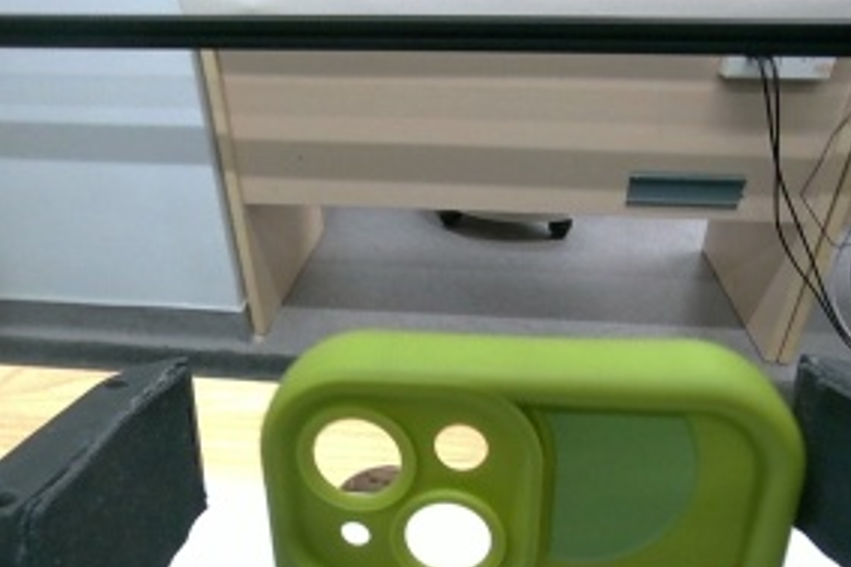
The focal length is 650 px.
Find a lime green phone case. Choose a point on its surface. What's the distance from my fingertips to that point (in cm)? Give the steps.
Where the fingertips would meet: at (483, 393), depth ≈ 11.2 cm
Lime green phone case: at (534, 487), depth ≈ 9.3 cm
Ahead = object depth - fingertip depth = 9.3 - 11.2 = -1.9 cm
Right of the fingertips ≈ 0.6 cm
Down from the fingertips ≈ 1.2 cm
Total distance = √(ahead² + right² + down²) = √((-1.9)² + 0.6² + 1.2²) = 2.3 cm
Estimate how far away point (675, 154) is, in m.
1.20
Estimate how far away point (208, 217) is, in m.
1.35
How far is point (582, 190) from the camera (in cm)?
126.2
